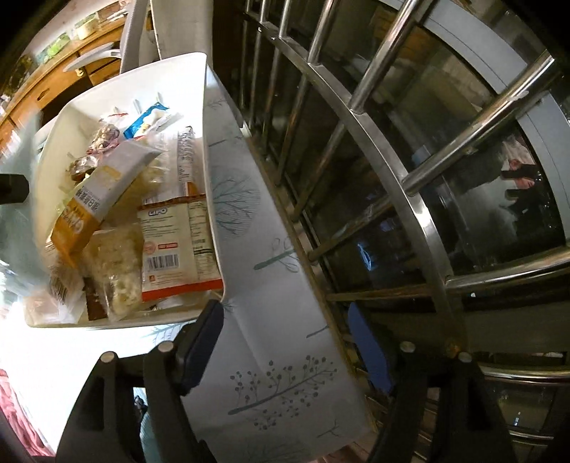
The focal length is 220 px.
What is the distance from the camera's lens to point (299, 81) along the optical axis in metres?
0.30

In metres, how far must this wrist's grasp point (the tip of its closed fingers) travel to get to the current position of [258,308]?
0.10

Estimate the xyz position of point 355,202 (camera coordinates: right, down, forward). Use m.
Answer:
(0.104, -0.064, 0.313)

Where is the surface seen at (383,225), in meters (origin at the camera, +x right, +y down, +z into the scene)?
(0.128, -0.026, 0.267)

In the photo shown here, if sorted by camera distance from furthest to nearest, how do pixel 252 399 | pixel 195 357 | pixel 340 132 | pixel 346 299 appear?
1. pixel 346 299
2. pixel 340 132
3. pixel 252 399
4. pixel 195 357

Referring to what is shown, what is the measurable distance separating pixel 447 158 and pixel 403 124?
0.291ft

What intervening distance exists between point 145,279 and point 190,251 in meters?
0.05

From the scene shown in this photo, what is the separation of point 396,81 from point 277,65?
0.27 metres

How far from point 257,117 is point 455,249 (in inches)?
24.17

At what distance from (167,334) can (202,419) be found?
0.11 m

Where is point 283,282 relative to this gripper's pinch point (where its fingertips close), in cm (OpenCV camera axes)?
(-0.4, 0.4, 10.2)

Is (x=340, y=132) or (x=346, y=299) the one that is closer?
(x=340, y=132)

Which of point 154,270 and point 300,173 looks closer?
point 154,270

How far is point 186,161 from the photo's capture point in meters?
0.20

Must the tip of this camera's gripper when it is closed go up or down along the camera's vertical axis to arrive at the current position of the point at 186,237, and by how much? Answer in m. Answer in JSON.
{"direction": "up", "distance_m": 0.043}

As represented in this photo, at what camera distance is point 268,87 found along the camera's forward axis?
41.2 centimetres

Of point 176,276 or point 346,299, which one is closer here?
point 176,276

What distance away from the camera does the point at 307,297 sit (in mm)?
232

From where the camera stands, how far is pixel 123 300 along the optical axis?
5.40 inches

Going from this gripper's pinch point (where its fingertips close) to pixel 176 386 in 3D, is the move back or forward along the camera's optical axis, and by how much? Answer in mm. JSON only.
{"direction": "back", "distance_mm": 75}

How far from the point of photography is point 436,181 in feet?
0.62

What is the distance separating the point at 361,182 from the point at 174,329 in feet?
0.98

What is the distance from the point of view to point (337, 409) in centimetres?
20.6

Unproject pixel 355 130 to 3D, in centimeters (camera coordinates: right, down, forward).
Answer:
(8.5, -13.9, 23.0)

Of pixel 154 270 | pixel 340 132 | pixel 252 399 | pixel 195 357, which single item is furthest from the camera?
pixel 340 132

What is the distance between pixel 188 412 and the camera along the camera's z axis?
178 mm

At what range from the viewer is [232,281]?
0.22 metres
